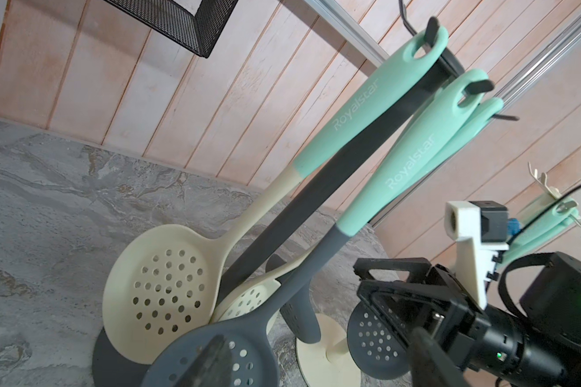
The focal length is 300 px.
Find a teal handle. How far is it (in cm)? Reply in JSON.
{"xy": [439, 122], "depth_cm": 15.3}
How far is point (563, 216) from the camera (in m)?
0.308
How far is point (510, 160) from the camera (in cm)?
77.7
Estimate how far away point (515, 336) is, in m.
0.249
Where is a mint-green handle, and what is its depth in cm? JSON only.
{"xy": [401, 70], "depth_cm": 15.7}
